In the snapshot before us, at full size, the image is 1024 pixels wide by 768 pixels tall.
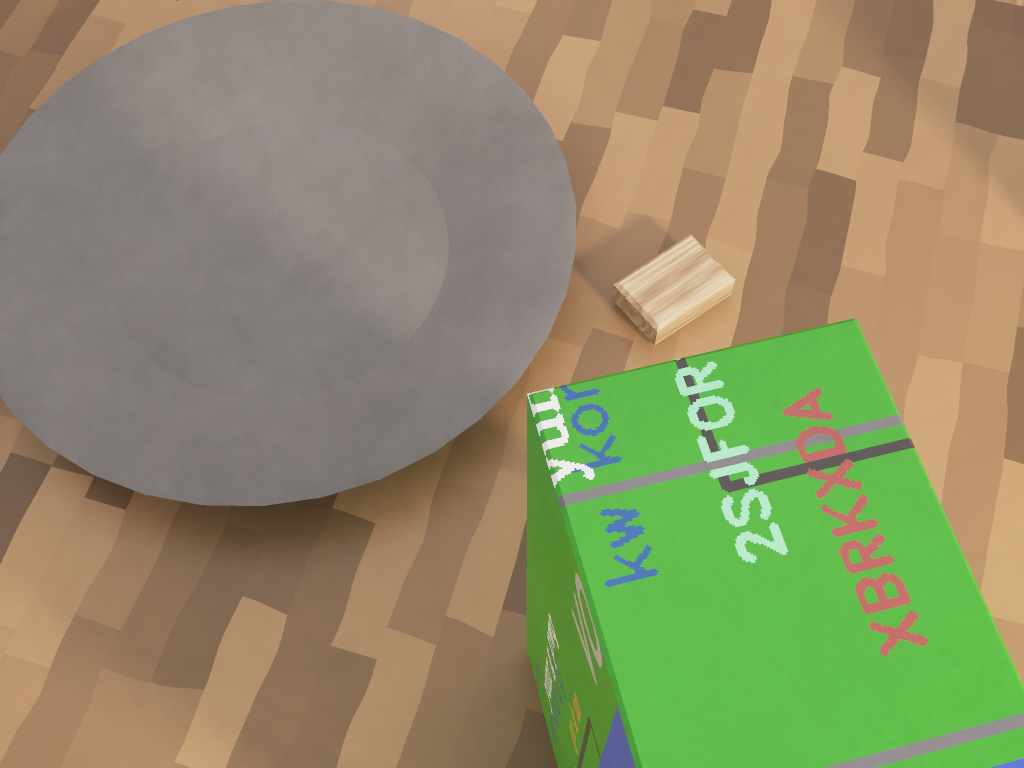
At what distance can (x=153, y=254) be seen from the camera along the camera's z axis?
1.330 ft

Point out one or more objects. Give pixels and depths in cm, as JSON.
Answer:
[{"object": "block", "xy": [672, 289], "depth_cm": 38.7}]

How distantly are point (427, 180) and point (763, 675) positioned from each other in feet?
0.914

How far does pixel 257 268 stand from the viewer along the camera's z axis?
15.83 inches

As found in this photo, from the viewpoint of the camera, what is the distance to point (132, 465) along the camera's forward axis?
1.155 feet

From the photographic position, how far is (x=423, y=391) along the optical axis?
370 millimetres

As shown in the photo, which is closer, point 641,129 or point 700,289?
point 700,289

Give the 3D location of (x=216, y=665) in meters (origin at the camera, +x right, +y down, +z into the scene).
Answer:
(-0.087, 0.083, 0.342)

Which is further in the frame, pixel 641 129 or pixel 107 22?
pixel 107 22

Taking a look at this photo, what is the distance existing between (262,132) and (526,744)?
0.239 m

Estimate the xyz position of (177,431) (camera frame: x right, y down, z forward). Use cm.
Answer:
(-10.5, 1.5, 36.5)

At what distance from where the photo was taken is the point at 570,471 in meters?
0.191

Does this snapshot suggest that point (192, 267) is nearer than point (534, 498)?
No

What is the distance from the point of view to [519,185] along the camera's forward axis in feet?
1.326

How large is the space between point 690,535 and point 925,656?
0.129 ft

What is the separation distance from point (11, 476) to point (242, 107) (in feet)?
0.515

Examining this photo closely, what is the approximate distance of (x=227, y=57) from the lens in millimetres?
434

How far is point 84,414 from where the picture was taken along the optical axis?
1.193 ft
